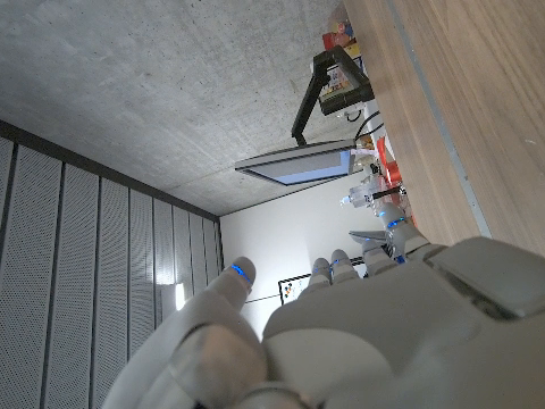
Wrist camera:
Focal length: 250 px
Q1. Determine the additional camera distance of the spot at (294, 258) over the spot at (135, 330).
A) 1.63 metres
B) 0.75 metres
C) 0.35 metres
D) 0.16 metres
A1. B

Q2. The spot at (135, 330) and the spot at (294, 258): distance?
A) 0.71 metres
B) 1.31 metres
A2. B

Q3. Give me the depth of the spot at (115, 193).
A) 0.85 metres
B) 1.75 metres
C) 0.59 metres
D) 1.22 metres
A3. B

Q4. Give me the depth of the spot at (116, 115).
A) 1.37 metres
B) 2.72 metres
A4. A

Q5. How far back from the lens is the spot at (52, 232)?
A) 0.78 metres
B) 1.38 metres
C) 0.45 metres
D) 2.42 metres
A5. B

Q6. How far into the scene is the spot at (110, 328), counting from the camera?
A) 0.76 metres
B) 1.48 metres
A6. B

